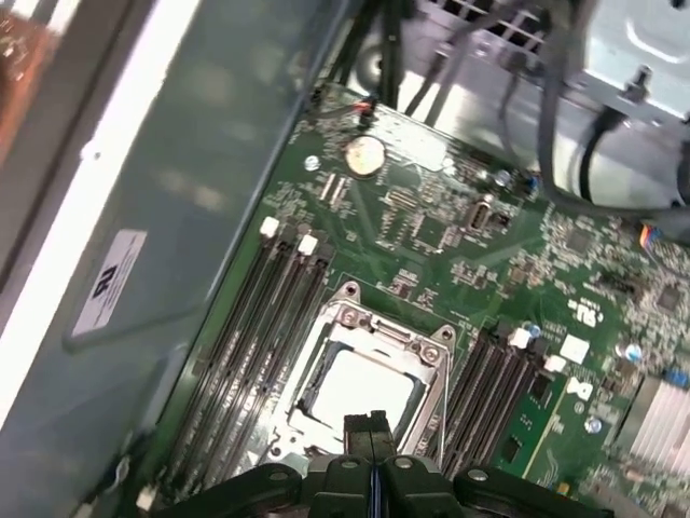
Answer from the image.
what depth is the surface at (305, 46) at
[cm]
19 cm
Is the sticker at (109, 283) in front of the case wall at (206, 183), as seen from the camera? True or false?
true
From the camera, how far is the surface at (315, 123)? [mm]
225 mm
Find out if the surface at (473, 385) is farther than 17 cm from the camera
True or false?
true
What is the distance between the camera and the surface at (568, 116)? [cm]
24 cm
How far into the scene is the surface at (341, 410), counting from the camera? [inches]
9 in
